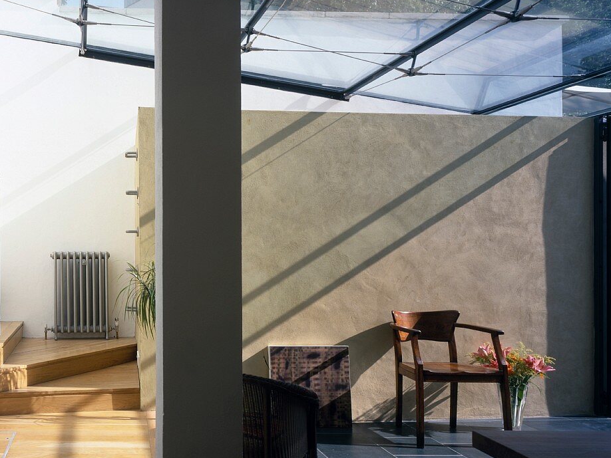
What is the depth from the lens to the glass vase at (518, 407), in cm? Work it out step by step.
Edge pixels: (519, 385), (513, 429)
Real size across the view ≈ 34.0 cm
Size in pixels = √((519 - 513)² + (429 - 385)²) = 44 px
Focal length ≈ 650 px
Distance from the camera = focal length × real size / size in pixels = 650 × 34.0 / 44 = 502.3 cm
